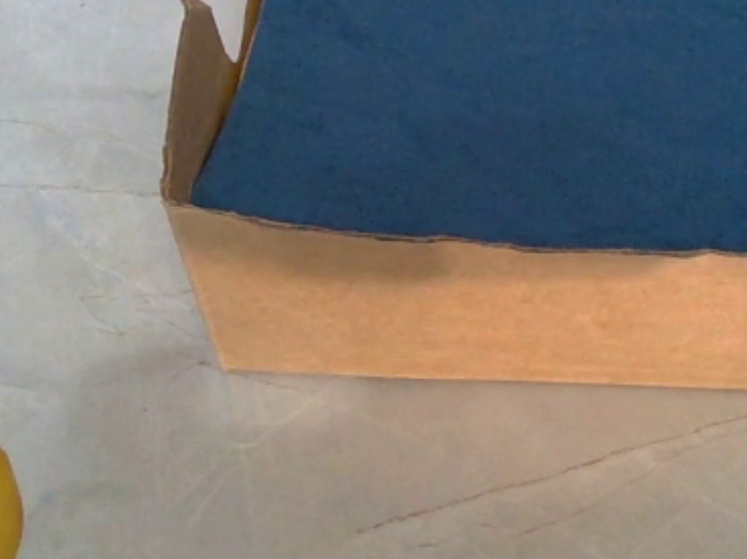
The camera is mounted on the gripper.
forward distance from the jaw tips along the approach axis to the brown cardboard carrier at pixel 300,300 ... 1.9 inches
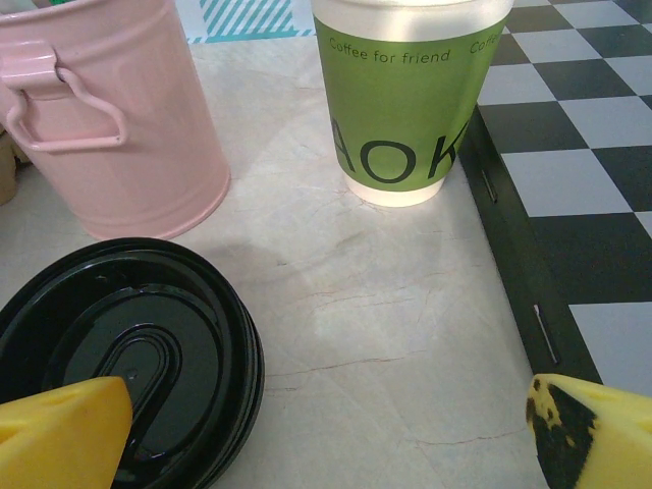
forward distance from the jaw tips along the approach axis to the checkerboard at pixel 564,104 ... 5.7 inches
